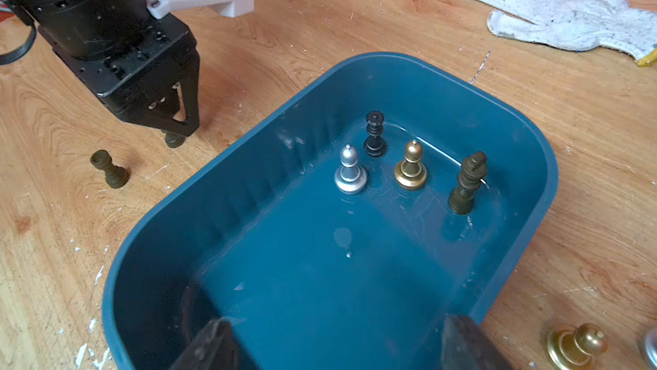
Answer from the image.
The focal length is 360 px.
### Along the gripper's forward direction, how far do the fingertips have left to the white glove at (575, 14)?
approx. 32.9 cm

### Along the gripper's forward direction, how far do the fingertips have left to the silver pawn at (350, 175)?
approx. 17.0 cm

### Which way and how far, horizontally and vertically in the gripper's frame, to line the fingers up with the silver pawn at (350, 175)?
right: 0.8 cm / down: 6.2 cm

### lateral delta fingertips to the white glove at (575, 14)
right: 24.6 cm

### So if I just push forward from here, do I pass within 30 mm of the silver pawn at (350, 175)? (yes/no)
no

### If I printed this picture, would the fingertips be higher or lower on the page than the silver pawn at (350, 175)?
lower

